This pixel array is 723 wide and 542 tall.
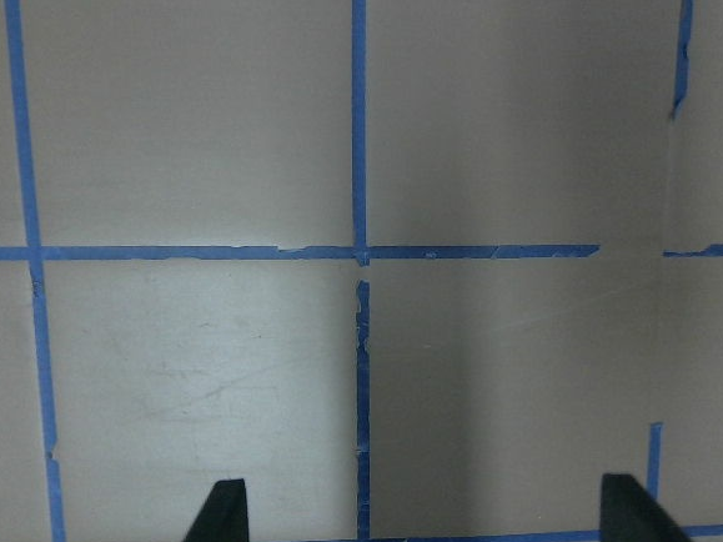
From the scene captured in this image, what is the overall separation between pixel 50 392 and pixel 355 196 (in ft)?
0.901

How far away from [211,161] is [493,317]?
9.60 inches

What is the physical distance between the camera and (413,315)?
448 mm

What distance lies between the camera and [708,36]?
0.431m

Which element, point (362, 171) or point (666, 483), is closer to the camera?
point (362, 171)

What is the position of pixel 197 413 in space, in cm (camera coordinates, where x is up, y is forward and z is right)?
(-11.1, 45.0, -12.7)

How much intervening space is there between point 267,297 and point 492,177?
19.3 cm

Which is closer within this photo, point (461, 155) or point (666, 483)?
point (461, 155)

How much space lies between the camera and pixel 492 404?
1.506ft

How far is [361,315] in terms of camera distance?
446mm

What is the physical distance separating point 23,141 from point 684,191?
1.622ft

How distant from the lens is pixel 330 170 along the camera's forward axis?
16.99 inches

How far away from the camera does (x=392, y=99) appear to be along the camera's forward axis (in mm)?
427

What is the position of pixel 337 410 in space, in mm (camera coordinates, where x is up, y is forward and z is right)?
(-110, 454, -19)

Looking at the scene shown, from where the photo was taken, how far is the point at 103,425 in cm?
44.7

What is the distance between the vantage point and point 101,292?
1.427 ft

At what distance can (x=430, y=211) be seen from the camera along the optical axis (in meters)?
0.439

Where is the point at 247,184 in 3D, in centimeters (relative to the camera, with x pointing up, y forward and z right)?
(6.4, 43.0, -8.4)

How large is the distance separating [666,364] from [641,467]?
0.089 meters

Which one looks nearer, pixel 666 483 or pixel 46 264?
pixel 46 264

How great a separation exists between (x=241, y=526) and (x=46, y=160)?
0.372 metres
